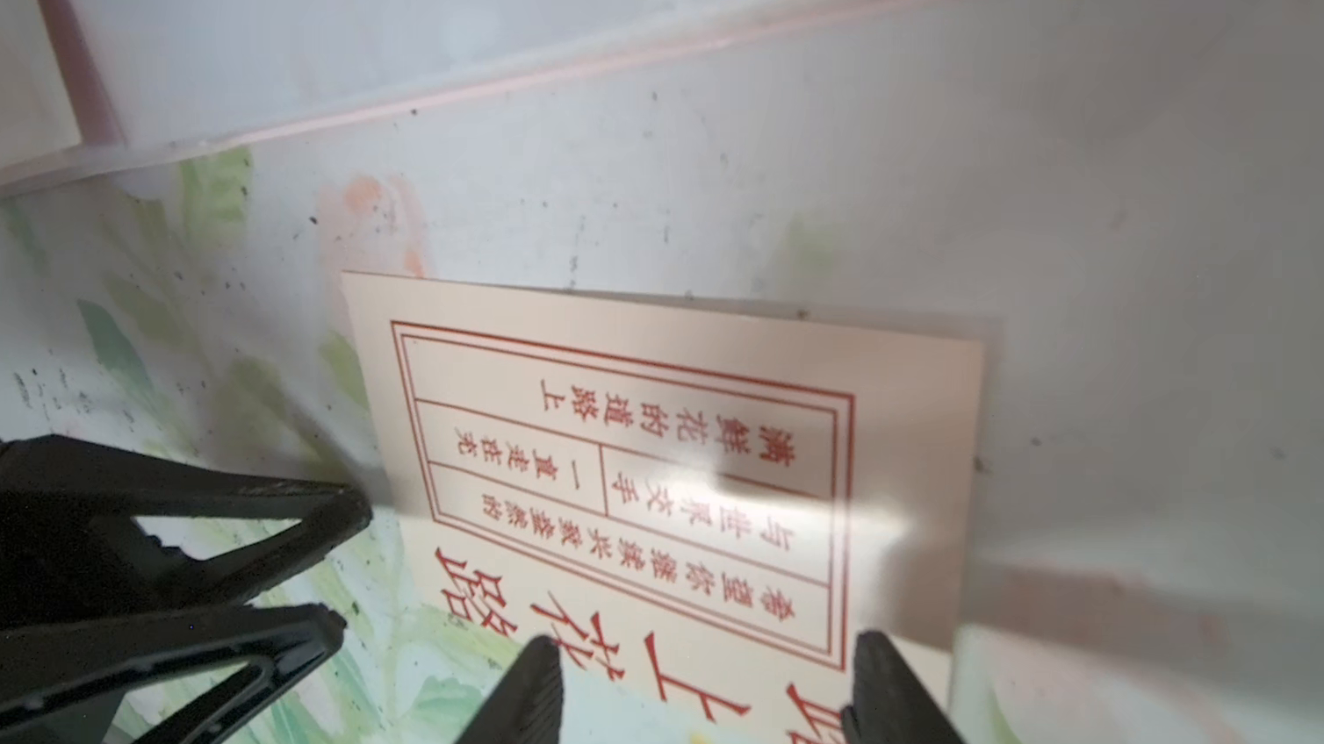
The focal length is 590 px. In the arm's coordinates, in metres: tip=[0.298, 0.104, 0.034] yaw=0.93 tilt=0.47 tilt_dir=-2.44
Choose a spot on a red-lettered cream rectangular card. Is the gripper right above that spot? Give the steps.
Red-lettered cream rectangular card: at (681, 490)
Spot straight below the gripper: (766, 555)
Offset right in the image ~ -0.018 m
Offset up in the image ~ 0.009 m
Image right, in the arm's axes = (cos(yaw), sin(yaw)) = (cos(0.93), sin(0.93)) = (0.598, 0.802)
Image up, in the arm's axes = (-sin(yaw), cos(yaw)) = (-0.802, 0.598)
Move = offset right * image right + offset up * image up = -0.018 * (0.598, 0.802) + 0.009 * (-0.802, 0.598) = (-0.018, -0.009) m
Target = tip + move = (0.298, 0.104) + (-0.018, -0.009) = (0.280, 0.095) m
Distance to move = sqrt((-0.018)**2 + (-0.009)**2) = 0.02012 m
Lined up (within 0.02 m)? 0.02012 >= 0.02, so no
